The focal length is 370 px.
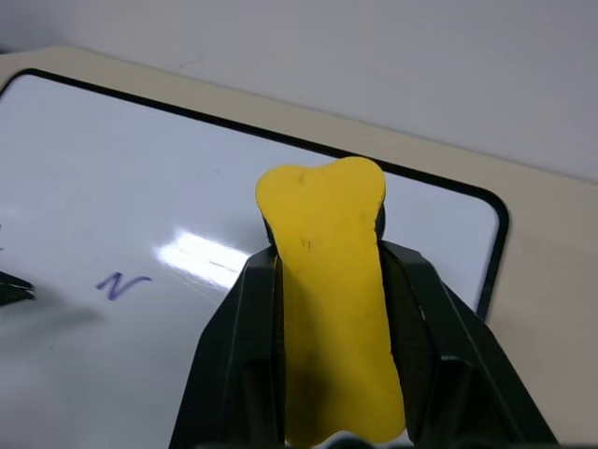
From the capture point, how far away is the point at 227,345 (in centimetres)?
6.5

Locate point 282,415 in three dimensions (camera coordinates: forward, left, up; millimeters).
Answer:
(70, 2, -37)

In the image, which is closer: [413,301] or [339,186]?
[413,301]

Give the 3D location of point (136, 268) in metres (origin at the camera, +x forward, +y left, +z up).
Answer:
(0.150, 0.064, -0.018)

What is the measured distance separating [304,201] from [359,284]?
0.027 metres

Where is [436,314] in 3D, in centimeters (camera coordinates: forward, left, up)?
(6.9, -2.7, -1.7)

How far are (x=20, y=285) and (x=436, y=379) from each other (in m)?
0.133

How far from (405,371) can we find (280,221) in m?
0.047

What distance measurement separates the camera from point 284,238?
0.095 m

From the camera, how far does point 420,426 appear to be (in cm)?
7.0

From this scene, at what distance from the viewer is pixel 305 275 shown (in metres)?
0.090

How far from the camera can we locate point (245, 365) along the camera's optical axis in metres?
0.061

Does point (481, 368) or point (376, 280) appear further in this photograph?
point (376, 280)

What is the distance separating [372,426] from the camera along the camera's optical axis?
79 mm

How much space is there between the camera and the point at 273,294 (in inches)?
3.01

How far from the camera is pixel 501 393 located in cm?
5.8

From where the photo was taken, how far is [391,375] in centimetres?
8.2

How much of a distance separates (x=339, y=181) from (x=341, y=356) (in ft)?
0.153

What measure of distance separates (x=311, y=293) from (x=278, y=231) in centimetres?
1.9
